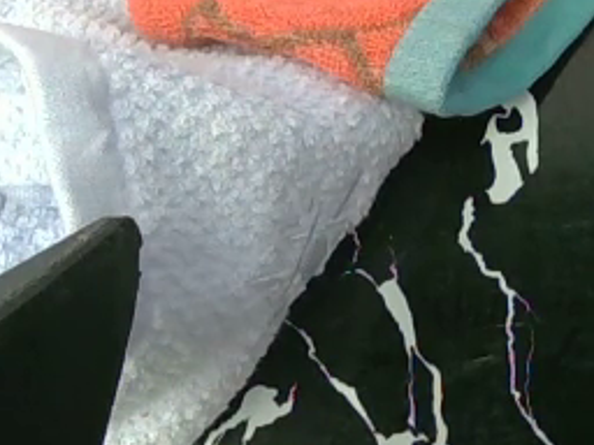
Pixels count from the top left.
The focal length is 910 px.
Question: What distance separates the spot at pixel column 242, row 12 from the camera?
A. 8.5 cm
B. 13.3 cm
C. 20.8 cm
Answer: C. 20.8 cm

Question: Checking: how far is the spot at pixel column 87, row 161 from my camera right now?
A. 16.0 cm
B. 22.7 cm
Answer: A. 16.0 cm

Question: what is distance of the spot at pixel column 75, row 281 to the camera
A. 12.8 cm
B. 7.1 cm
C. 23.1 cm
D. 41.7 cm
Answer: A. 12.8 cm

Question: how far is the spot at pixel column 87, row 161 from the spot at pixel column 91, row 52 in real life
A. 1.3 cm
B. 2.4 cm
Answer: B. 2.4 cm

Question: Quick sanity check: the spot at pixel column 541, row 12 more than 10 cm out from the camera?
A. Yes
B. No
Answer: A. Yes

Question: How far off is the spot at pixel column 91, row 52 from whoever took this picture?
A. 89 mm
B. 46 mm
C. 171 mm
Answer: C. 171 mm

